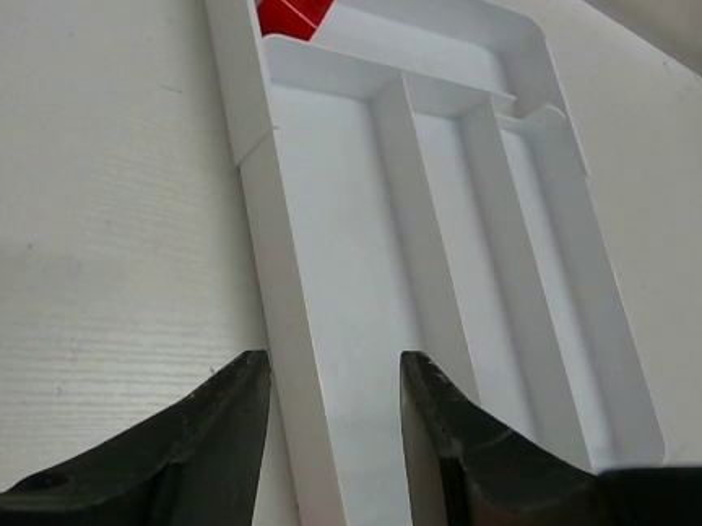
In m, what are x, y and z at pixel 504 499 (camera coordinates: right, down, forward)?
(0.015, 0.024, 0.062)

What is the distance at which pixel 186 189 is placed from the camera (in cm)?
31.5

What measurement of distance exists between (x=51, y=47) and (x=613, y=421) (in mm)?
410

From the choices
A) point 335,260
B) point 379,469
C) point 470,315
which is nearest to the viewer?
point 379,469

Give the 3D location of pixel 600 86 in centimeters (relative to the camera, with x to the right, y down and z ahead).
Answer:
(24.4, -17.2, 62.1)

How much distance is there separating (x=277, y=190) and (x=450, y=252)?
0.475 ft

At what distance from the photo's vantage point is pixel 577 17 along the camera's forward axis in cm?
64.7

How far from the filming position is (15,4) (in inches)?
11.77

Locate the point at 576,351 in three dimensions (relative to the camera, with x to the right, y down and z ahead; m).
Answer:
(0.161, 0.063, 0.446)

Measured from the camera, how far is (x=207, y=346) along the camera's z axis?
29.1cm

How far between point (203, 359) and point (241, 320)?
2.8cm

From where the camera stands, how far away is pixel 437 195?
1.363 ft

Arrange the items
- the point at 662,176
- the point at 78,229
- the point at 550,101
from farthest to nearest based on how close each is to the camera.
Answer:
the point at 662,176, the point at 550,101, the point at 78,229

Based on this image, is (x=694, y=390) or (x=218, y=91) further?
(x=694, y=390)

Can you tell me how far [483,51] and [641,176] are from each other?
21.6cm

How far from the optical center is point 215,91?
347mm

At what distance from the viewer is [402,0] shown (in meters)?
0.440

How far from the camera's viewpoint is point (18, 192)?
269 mm

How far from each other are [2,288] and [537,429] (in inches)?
12.03

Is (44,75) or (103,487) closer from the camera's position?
(103,487)

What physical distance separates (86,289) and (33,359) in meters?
0.036

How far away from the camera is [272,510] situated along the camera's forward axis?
28.0cm

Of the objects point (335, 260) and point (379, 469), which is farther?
point (335, 260)
